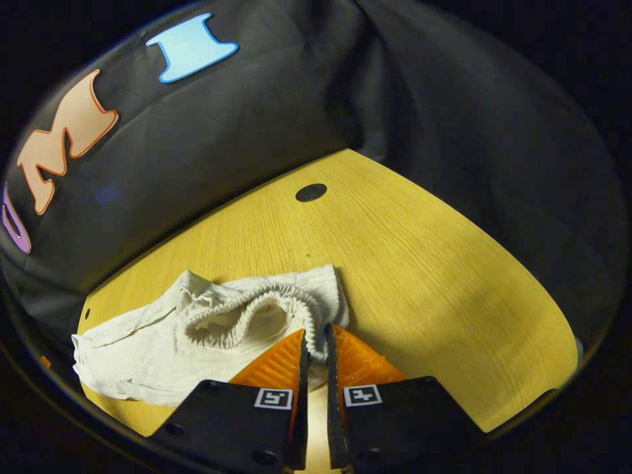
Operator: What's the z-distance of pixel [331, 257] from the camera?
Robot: 22.9 centimetres.
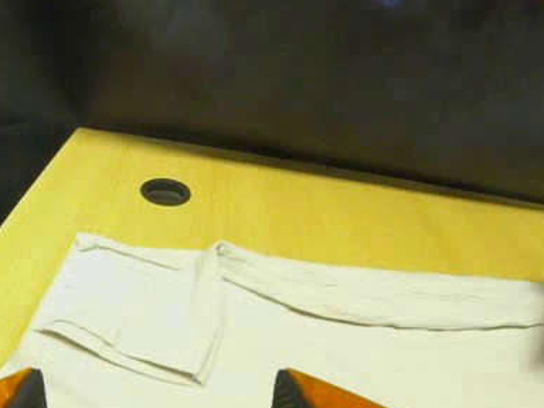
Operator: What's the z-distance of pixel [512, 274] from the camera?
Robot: 49.8 centimetres.
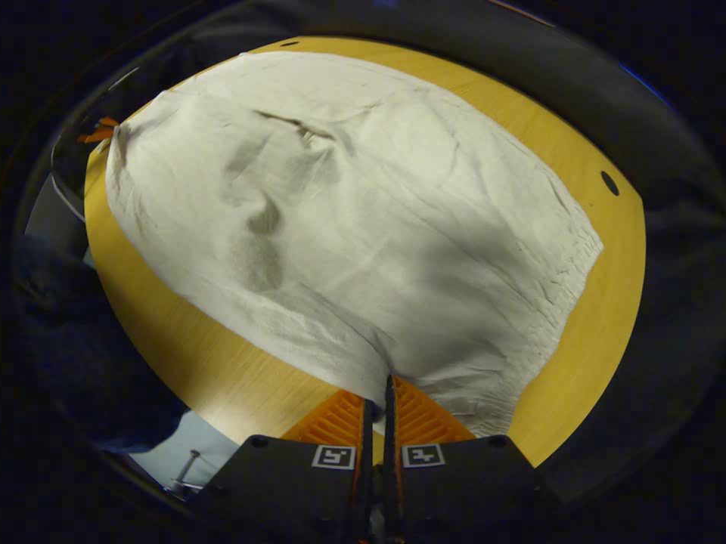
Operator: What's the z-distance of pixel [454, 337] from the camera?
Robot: 14.4 centimetres.
